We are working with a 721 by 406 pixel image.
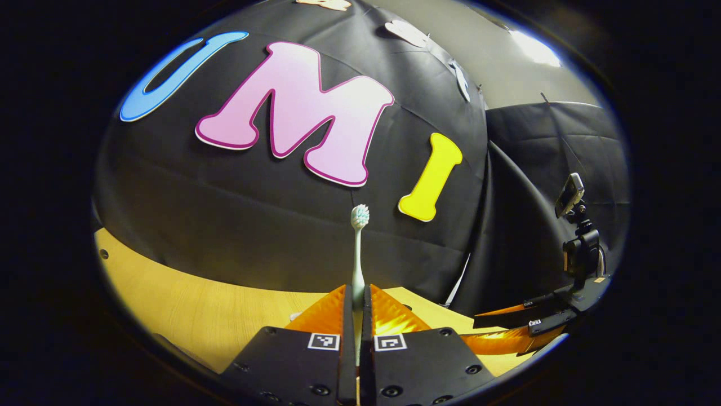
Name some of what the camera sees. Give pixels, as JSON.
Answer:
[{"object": "lit ceiling panel", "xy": [534, 50]}]

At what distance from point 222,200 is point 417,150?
1.596 ft

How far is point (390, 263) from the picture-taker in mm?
517

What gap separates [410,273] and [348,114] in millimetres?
582

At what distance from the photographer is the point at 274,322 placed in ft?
0.769

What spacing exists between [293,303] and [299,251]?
13.9 cm

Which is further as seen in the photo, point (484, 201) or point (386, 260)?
point (484, 201)

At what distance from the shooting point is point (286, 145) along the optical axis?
289 mm

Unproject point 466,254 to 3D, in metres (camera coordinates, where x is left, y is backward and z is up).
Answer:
(-0.509, -0.739, -0.258)

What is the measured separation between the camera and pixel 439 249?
633mm

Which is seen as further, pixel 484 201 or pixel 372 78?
pixel 484 201

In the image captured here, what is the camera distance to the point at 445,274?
703 millimetres

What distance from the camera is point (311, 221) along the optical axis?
364 millimetres

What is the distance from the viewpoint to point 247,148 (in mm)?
248

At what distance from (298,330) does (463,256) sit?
2.870 ft

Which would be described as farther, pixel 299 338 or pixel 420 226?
pixel 420 226

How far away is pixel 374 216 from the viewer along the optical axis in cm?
44.6

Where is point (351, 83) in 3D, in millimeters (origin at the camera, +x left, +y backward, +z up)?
(22, -320, 319)
